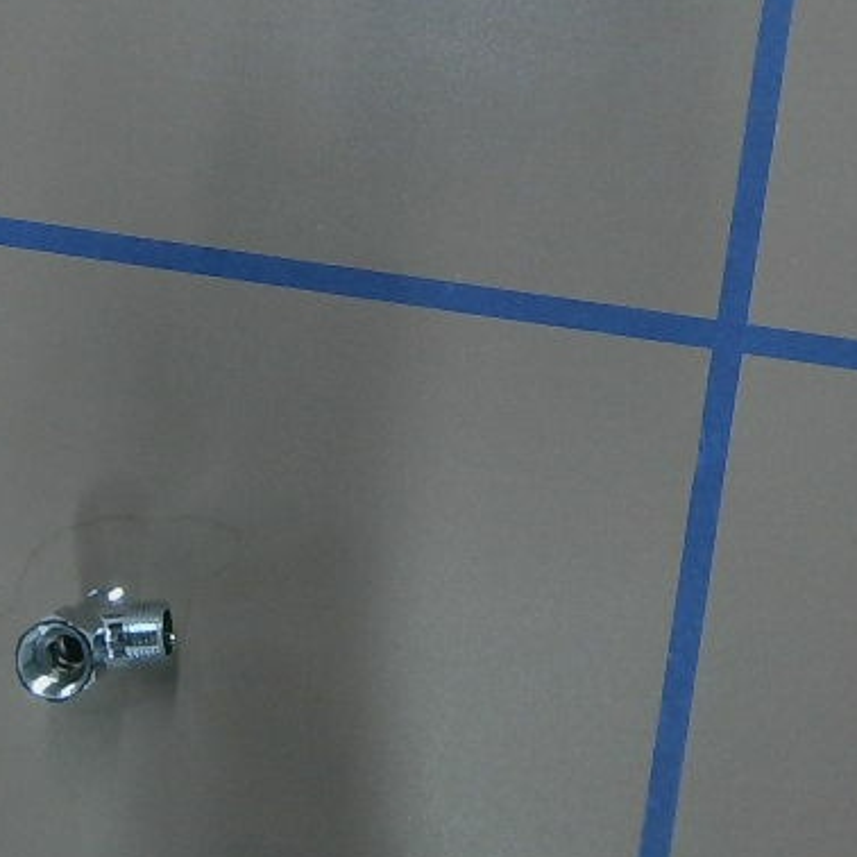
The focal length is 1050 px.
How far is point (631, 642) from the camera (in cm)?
35.7
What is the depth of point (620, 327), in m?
0.361
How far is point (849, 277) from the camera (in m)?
0.356
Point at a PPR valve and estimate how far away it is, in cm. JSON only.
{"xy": [112, 631], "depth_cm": 33.0}
